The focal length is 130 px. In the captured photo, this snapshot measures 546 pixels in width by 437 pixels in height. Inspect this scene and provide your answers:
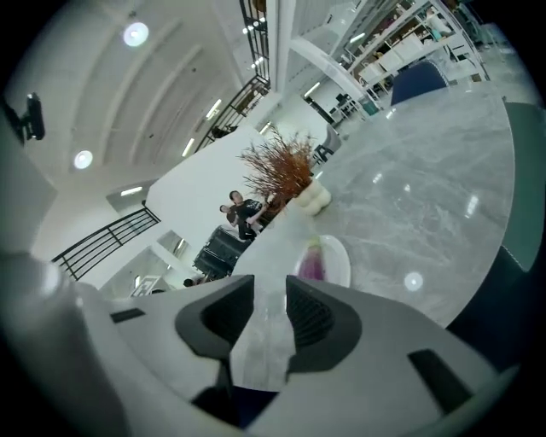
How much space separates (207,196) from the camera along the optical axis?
3.449 metres

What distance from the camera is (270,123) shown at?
489.0cm

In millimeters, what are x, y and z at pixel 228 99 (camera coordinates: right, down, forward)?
(-2258, -6103, 5213)

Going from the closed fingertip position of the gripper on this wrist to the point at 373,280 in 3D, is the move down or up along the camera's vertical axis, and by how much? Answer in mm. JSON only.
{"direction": "down", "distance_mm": 39}

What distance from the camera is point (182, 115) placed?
4434 millimetres

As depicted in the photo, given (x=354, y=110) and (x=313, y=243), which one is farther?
(x=354, y=110)

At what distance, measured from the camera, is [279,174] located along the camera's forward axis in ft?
1.132

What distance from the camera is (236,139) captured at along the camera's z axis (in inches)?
117.20

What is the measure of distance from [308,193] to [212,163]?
3.528 m

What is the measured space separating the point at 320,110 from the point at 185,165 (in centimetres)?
693.3

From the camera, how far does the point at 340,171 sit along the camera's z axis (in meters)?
0.442

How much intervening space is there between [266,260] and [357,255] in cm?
34.3

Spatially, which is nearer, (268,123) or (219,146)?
(219,146)

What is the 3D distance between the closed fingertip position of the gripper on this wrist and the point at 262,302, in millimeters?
280

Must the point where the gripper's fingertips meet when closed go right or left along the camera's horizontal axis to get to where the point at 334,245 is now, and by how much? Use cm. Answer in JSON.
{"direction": "right", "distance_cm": 13.9}

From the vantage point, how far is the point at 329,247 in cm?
26.0

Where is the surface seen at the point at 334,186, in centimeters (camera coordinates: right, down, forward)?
(22.1, -10.2, 41.6)

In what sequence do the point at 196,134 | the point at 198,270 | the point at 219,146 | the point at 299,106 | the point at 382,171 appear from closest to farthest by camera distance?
the point at 382,171 → the point at 219,146 → the point at 198,270 → the point at 299,106 → the point at 196,134

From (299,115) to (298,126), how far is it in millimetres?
535

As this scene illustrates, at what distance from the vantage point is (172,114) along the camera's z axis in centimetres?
395.2

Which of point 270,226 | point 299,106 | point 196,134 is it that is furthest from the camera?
point 196,134

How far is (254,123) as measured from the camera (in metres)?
4.072

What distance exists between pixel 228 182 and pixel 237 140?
3.671 ft

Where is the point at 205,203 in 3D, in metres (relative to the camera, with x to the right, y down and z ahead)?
(-1.930, -0.355, 3.518)

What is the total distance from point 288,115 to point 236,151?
11.739 ft

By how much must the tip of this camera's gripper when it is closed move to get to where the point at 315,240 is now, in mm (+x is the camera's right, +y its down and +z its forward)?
(114, 7, 197)
